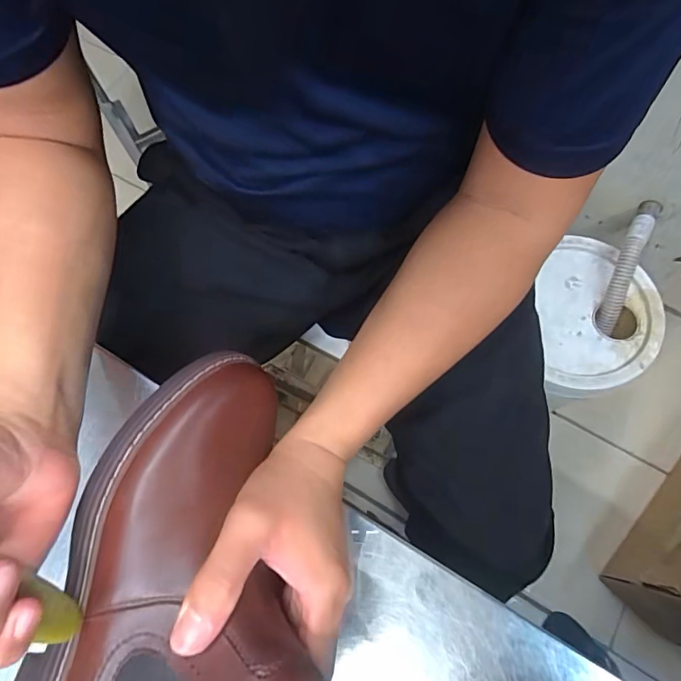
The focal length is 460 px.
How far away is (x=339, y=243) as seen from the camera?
40.2cm

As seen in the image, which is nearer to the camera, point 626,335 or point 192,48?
point 192,48

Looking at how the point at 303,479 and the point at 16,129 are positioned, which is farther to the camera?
the point at 16,129

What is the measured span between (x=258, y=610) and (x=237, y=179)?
0.312 m

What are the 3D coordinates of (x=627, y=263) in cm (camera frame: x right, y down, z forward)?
(49.6, -13.1, 78.8)

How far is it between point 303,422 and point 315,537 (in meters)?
0.071

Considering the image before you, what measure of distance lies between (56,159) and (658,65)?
36.2 centimetres

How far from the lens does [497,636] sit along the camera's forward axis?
0.967ft

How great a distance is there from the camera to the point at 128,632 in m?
0.227

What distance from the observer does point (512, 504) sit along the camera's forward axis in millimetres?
381

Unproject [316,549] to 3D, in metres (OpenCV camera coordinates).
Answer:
(-0.013, 0.115, 0.248)

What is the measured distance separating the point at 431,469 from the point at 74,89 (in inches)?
15.51

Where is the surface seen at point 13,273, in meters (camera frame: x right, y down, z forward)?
(-0.197, -0.040, 0.281)

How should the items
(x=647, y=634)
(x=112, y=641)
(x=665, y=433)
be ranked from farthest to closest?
1. (x=665, y=433)
2. (x=647, y=634)
3. (x=112, y=641)

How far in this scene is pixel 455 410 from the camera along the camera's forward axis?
402mm

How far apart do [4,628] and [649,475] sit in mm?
1181

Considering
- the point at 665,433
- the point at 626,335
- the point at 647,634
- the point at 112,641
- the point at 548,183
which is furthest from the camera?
the point at 665,433

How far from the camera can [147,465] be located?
260 millimetres

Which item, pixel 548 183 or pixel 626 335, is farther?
pixel 626 335

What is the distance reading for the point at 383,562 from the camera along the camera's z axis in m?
0.312

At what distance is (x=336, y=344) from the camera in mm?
564

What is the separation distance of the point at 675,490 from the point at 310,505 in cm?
101.9

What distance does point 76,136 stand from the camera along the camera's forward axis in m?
0.326
